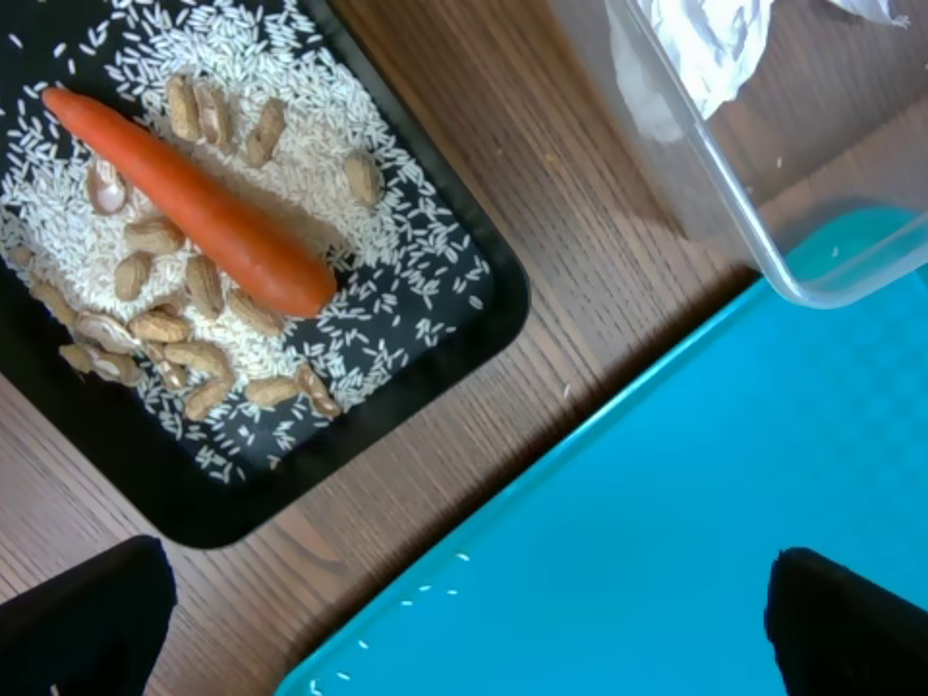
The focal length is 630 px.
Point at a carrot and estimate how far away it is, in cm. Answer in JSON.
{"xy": [192, 203], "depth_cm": 24.5}
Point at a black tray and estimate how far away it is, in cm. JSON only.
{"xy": [269, 507], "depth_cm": 28.3}
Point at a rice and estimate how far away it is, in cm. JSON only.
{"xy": [306, 184], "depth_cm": 26.3}
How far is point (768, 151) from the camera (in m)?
0.276
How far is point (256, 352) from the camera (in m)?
0.280
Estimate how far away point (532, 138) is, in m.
0.270
